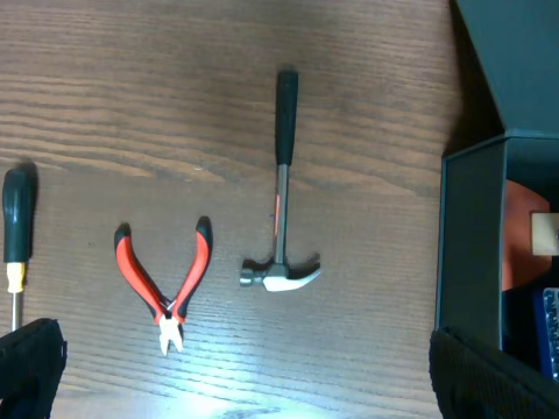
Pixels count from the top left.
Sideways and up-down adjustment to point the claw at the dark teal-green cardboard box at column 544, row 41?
227 millimeters to the right / 62 millimeters up

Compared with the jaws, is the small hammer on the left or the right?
Right

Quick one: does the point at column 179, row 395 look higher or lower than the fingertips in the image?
Lower

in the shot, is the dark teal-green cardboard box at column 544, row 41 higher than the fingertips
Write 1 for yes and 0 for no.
1

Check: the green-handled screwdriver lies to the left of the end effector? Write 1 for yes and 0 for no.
1

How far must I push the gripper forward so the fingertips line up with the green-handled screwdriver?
207 millimeters

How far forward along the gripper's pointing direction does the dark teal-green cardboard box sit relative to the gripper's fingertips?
244 millimeters

